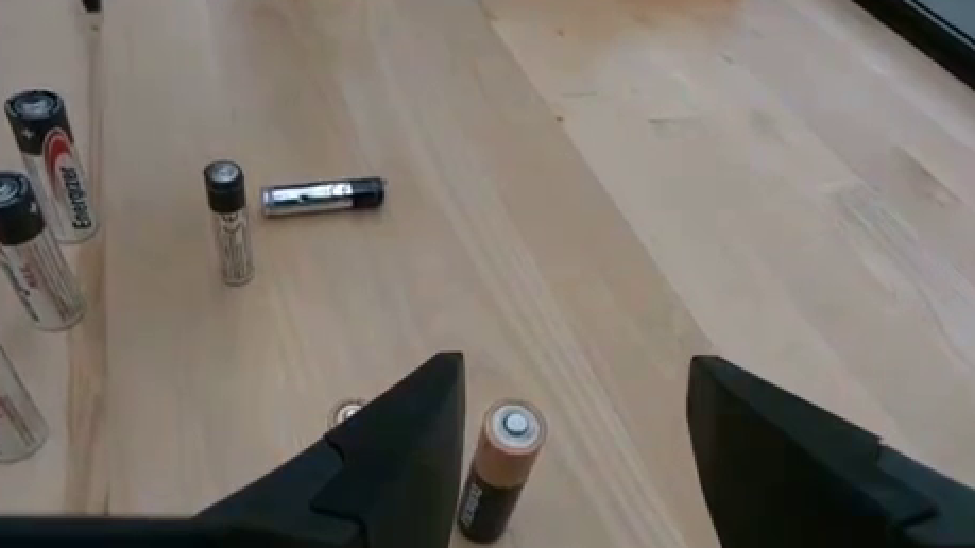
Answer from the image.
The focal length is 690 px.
Question: Is 0.7 inches more than the distance from the fingertips to the copper-and-black battery @ [515, 430]? Answer in JSON.
Answer: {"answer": false}

